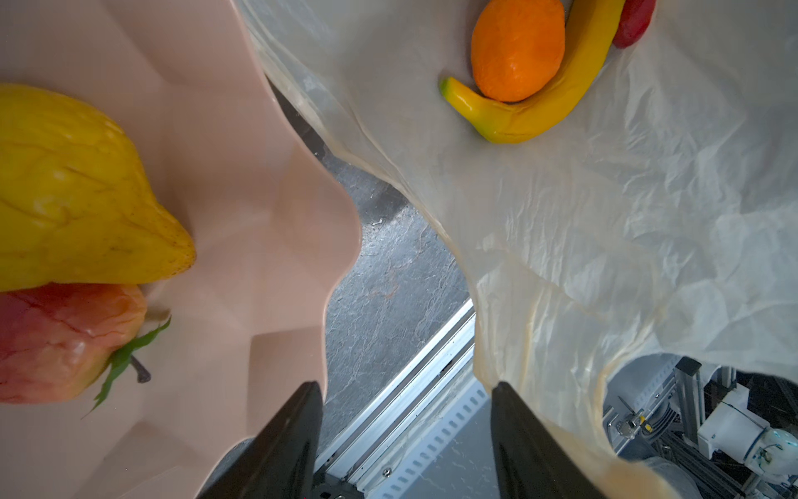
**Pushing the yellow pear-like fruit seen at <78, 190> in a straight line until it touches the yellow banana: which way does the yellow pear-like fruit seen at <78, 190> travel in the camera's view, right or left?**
right

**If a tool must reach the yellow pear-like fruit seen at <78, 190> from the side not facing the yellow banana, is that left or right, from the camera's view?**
left

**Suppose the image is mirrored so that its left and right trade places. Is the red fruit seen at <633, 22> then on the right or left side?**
left

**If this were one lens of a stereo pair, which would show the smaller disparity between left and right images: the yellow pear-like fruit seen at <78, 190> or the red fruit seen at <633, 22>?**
the red fruit

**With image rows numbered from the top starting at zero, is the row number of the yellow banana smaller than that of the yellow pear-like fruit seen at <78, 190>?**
yes

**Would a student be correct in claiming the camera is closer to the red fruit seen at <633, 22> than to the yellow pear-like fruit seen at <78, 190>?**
no

